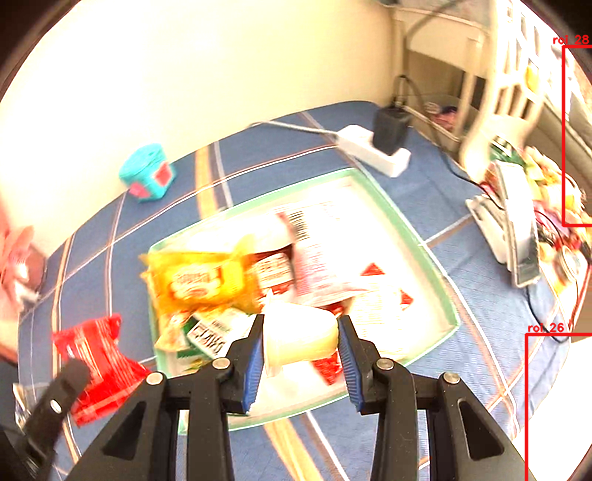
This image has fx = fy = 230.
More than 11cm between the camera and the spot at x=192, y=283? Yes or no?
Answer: Yes
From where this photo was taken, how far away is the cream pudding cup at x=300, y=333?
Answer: The camera is 10.4cm from the cream pudding cup at x=300, y=333.
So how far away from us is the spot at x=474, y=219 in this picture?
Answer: That's 25.4cm.
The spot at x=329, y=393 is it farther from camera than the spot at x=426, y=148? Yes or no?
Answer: No
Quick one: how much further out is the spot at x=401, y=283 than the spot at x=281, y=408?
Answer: Roughly 4.5cm farther from the camera.
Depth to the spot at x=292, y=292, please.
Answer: Roughly 20.7cm from the viewpoint.
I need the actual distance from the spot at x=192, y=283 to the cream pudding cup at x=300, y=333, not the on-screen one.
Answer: ~10.7cm
